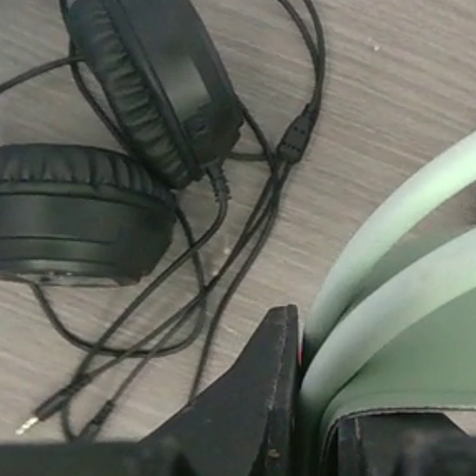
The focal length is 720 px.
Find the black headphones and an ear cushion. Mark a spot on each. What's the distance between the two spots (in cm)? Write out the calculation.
Black headphones: at (59, 218), depth ≈ 30.3 cm
Ear cushion: at (147, 122), depth ≈ 31.6 cm
Difference across the image ≈ 5.5 cm
Depth difference = 31.6 - 30.3 = 1.3 cm
Straight-line distance = √(difference across the image² + depth difference²) = √(5.5² + 1.3²) = 5.7 cm
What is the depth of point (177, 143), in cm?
32.7
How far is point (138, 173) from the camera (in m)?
0.325
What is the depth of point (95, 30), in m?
0.314
